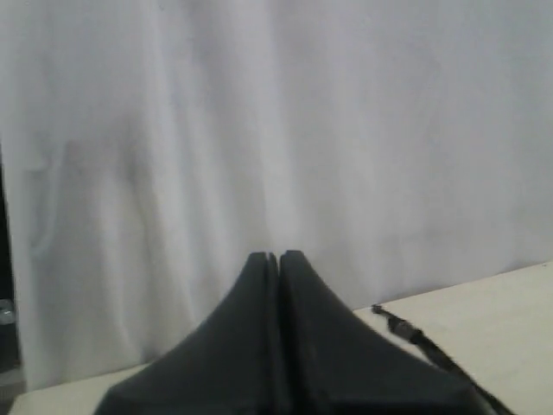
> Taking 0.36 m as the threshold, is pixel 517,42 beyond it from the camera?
Yep.
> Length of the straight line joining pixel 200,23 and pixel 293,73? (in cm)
16.5
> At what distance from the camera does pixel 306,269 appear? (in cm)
10.3
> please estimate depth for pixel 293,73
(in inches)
27.7
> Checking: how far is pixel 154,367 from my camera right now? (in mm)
63
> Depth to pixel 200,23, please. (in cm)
65.0
